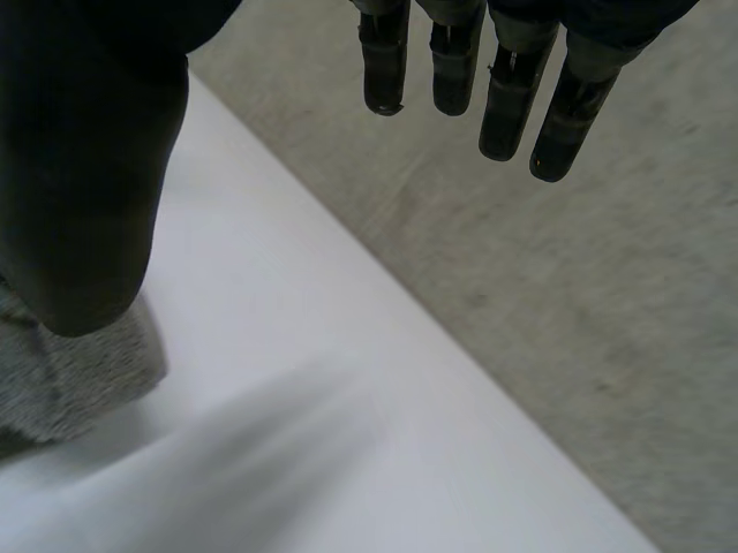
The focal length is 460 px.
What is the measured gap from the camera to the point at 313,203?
2.442 feet

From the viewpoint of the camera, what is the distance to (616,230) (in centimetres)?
57.3

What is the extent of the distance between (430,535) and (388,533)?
1.69 inches

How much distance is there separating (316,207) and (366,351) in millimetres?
299

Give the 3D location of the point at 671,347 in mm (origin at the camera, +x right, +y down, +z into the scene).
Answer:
(381, 93, 559)

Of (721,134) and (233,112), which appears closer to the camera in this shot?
(721,134)

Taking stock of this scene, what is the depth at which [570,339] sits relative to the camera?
0.61 metres

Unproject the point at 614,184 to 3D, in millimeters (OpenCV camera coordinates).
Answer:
(314, -111, 569)

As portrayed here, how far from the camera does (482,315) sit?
66.9cm

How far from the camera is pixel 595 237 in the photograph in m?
0.59

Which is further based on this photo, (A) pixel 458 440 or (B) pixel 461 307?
(B) pixel 461 307

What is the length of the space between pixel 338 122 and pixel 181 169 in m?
0.27

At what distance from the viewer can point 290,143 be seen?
794 mm

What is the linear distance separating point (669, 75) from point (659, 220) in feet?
0.56

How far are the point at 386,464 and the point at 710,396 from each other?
0.42 meters

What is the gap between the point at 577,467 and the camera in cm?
62.6

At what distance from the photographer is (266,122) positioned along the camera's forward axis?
0.81m

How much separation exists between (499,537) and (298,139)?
25.51 inches

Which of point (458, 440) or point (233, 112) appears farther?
point (233, 112)

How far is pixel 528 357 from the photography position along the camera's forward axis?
644 mm

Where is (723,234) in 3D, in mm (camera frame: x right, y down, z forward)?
(416, -45, 521)
